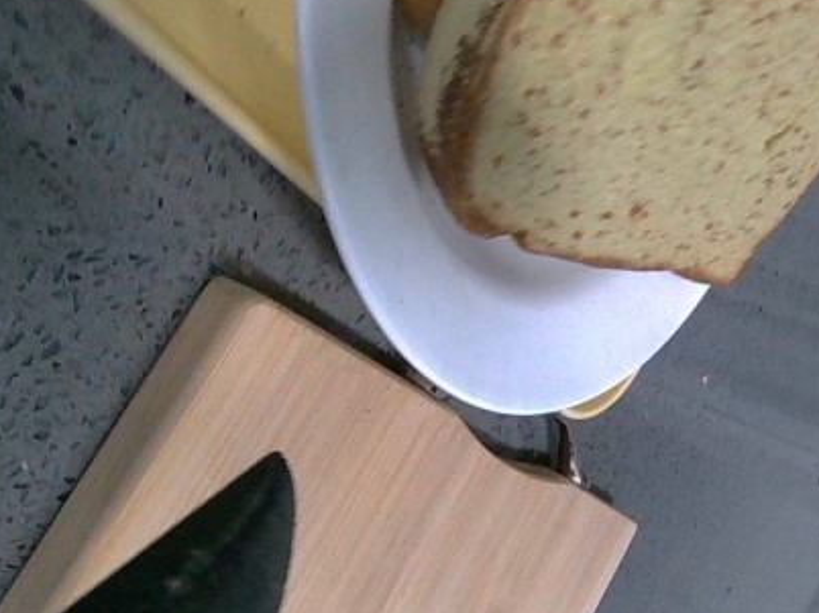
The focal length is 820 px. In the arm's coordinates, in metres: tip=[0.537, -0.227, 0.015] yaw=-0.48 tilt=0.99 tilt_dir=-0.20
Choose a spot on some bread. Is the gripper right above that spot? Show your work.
Bread: pixel (677, 17)
Going straight down, the gripper lands at: (165, 345)
Offset right in the image ≈ 0.063 m
Offset up in the image ≈ 0.061 m
Image right, in the arm's axes = (cos(yaw), sin(yaw)) = (cos(-0.48), sin(-0.48)) = (0.887, -0.462)
Image up, in the arm's axes = (-sin(yaw), cos(yaw)) = (0.462, 0.887)
Move = offset right × image right + offset up × image up = 0.063 × (0.887, -0.462) + 0.061 × (0.462, 0.887) = (0.084, 0.025) m
New position = tip + move = (0.537, -0.227) + (0.084, 0.025) = (0.621, -0.202) m
Length of the move = √(0.084² + 0.025²) = 0.088 m
Lined up (within 0.02 m)? 0.088 ≥ 0.02, so no
